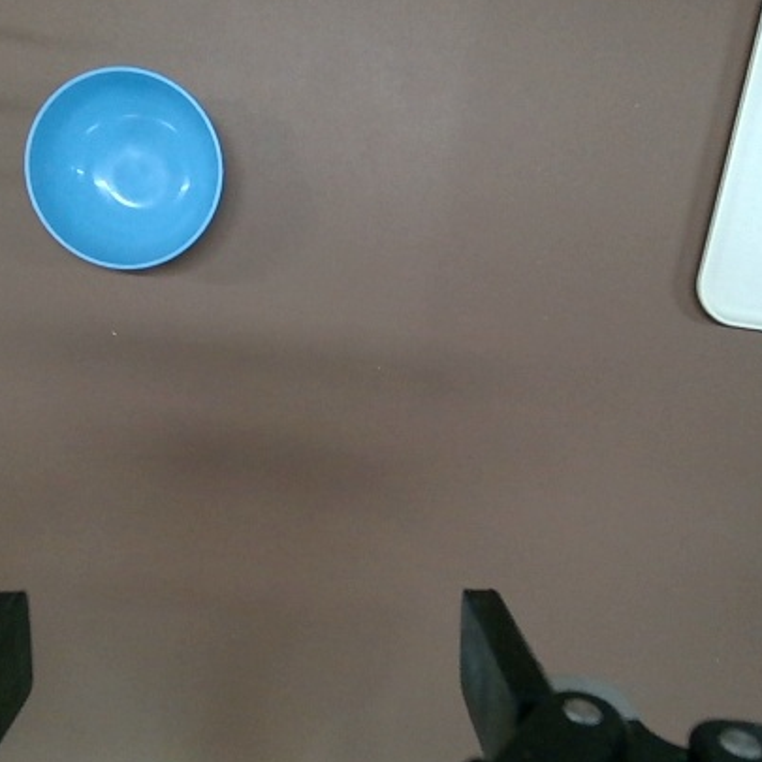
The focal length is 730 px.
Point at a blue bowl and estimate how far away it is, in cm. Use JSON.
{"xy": [123, 153], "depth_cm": 53.0}
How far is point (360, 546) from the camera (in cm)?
59.8
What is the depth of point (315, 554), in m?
0.599
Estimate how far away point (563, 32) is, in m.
0.526
